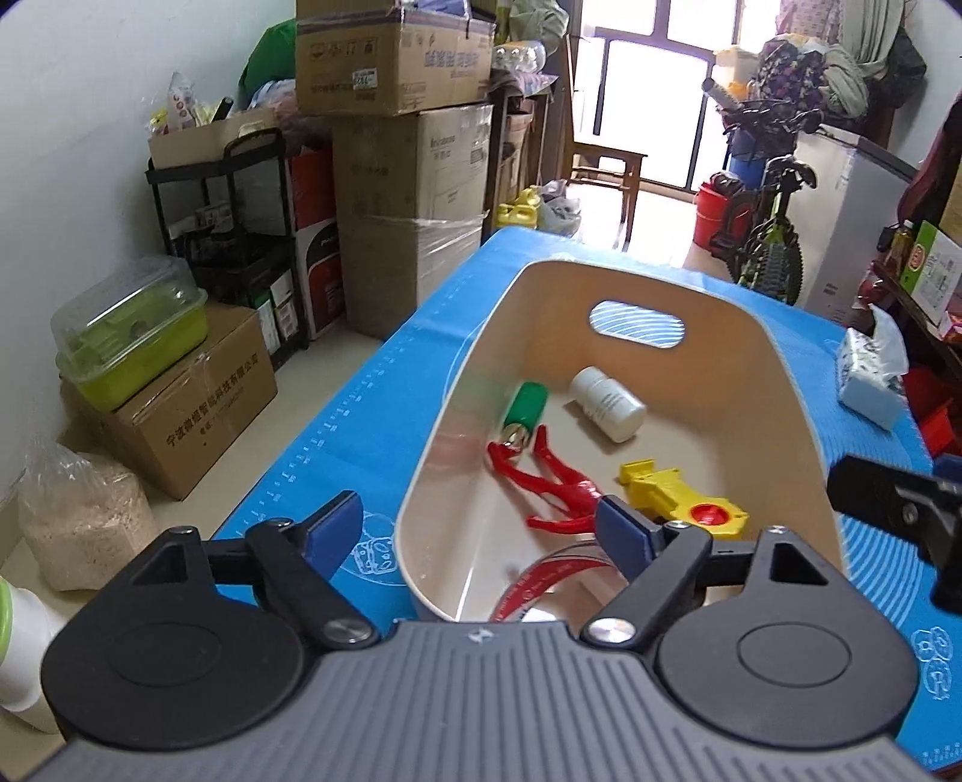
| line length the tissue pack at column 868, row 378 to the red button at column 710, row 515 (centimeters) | 35.8 |
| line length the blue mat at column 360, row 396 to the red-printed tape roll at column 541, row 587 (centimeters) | 22.8 |
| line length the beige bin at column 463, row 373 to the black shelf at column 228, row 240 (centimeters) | 95.5 |
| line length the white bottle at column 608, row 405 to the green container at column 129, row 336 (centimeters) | 83.0 |
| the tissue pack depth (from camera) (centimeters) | 37.8 |
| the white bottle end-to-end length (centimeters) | 6.8 |
